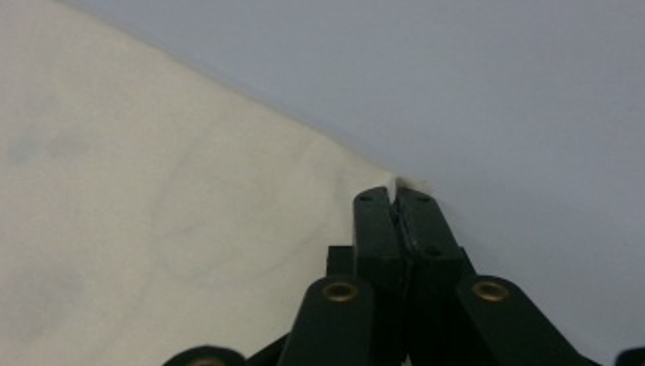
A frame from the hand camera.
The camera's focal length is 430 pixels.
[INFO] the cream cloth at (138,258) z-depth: 4.8 in
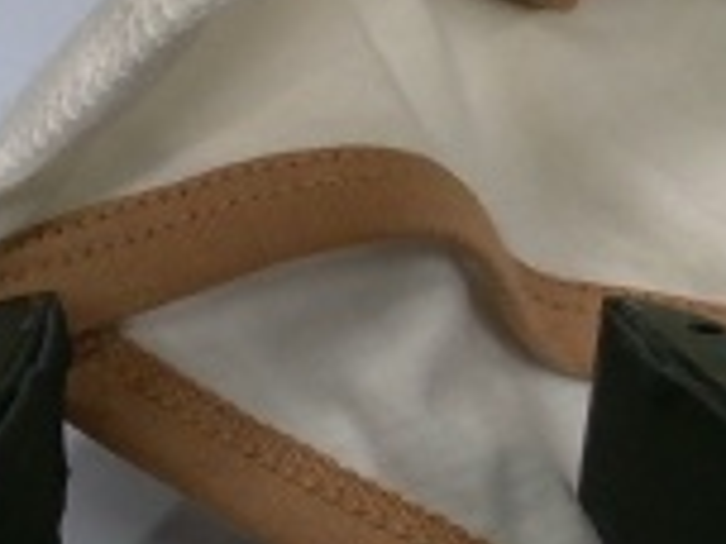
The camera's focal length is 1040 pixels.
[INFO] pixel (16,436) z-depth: 3.1 in
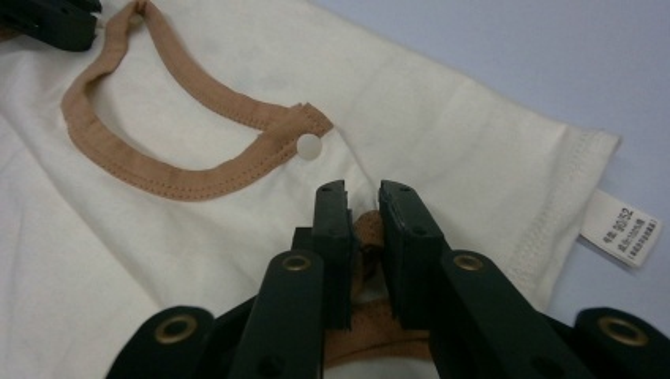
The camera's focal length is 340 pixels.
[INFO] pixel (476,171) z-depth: 4.8 in
